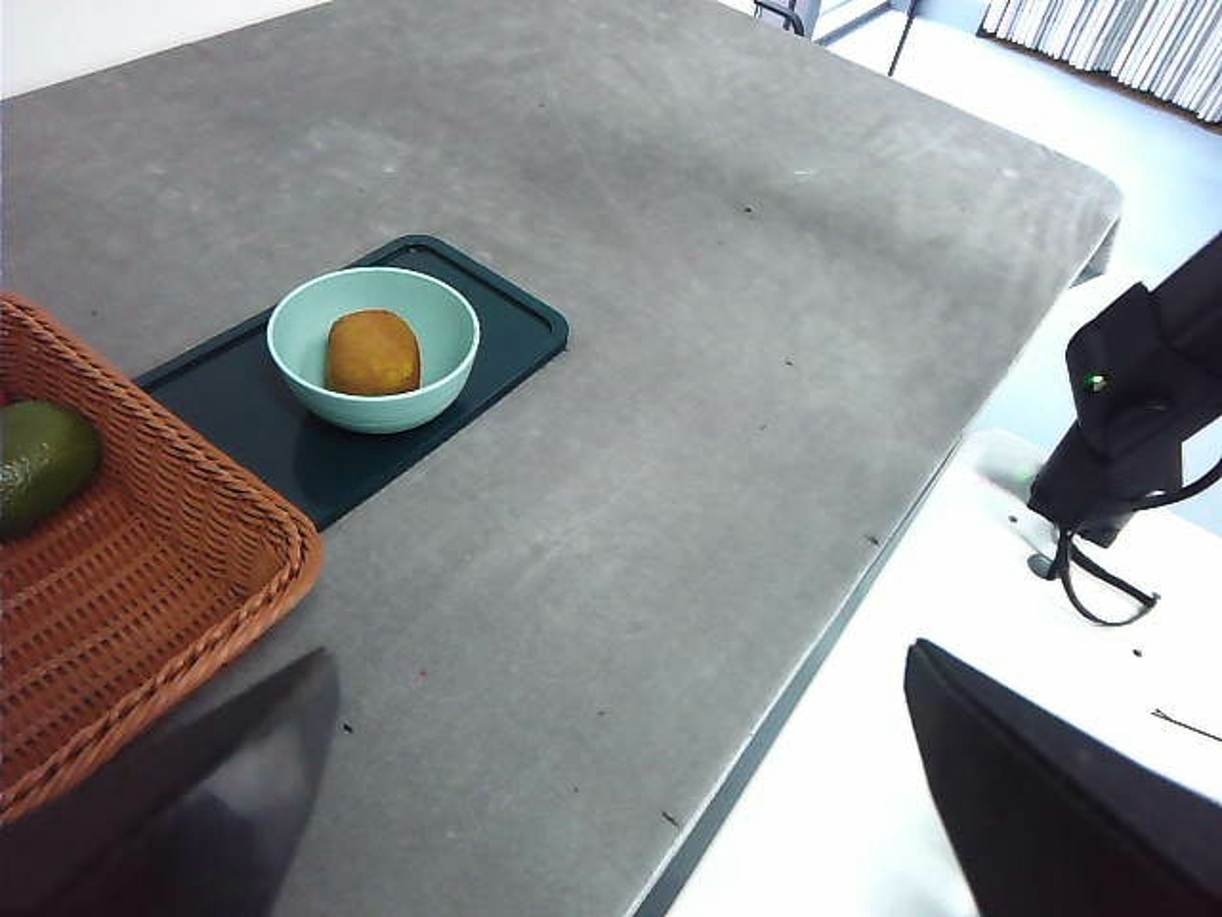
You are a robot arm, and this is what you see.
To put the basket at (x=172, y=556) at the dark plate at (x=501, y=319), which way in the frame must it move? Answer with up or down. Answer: up
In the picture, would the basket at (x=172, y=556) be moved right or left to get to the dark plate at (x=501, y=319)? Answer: right
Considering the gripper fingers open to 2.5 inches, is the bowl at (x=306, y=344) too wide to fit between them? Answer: yes
